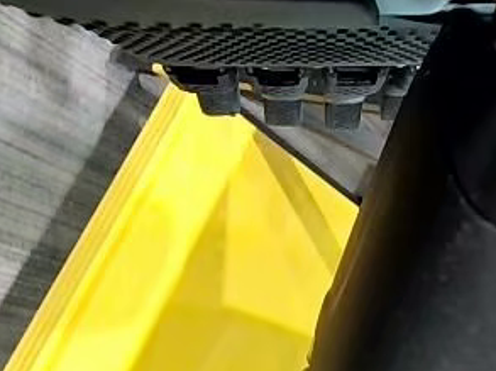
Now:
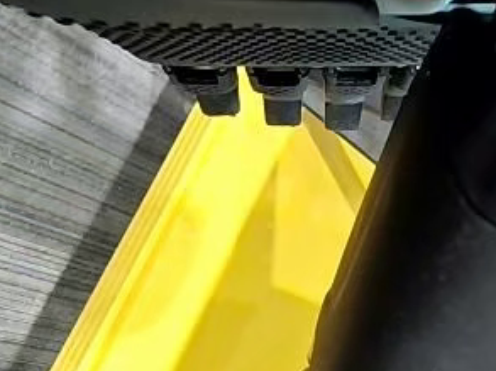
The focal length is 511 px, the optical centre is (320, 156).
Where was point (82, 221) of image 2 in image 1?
[30, 237]
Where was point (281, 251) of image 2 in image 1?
[233, 268]
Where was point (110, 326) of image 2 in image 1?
[55, 346]
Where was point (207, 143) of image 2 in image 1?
[157, 162]
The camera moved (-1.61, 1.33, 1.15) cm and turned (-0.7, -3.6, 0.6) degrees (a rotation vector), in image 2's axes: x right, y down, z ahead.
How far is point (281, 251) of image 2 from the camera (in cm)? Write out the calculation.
Same point in image 1: (233, 268)
Lens distortion: small
Corrected for the turn = (233, 268) rotated by (0.7, 3.6, -0.6) degrees = (267, 261)
Disparity in x = 267 − 281 = -14 px
Pixels from centre = 267 − 320 = -53 px
Depth = (focal length × move right − pixels from centre × move ahead) / disparity = (511 × (-1.61) − (-53) × 1.15) / (-14) = (-822.71 − (-60.95)) / (-14) = -761.76 / (-14) = 54.4 cm
